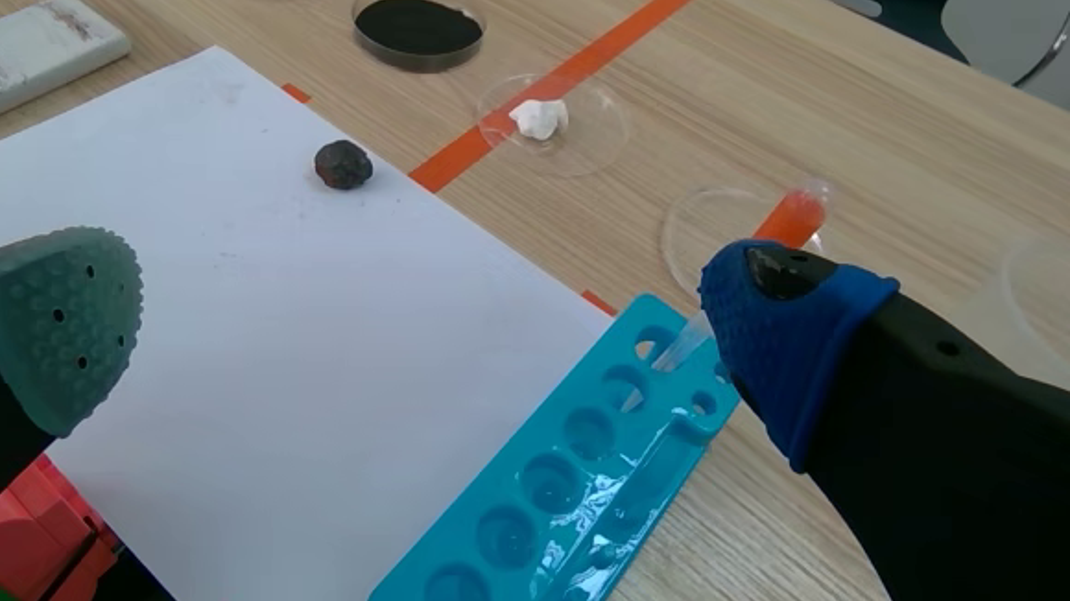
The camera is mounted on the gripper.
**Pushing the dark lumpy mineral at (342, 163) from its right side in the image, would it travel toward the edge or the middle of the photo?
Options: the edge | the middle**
the edge

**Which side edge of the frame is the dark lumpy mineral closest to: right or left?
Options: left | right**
left

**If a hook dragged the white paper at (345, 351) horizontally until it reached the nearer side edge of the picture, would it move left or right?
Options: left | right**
left

